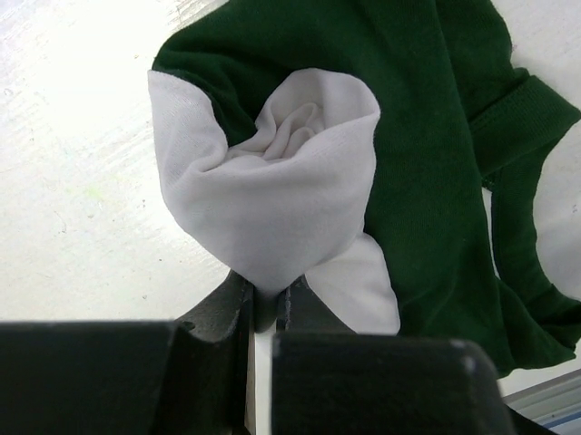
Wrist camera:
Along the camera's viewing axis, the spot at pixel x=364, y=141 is 12.0 centimetres out.
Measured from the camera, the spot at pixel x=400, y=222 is 16.3 centimetres away.
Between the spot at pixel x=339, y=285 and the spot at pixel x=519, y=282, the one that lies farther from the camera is the spot at pixel x=519, y=282.
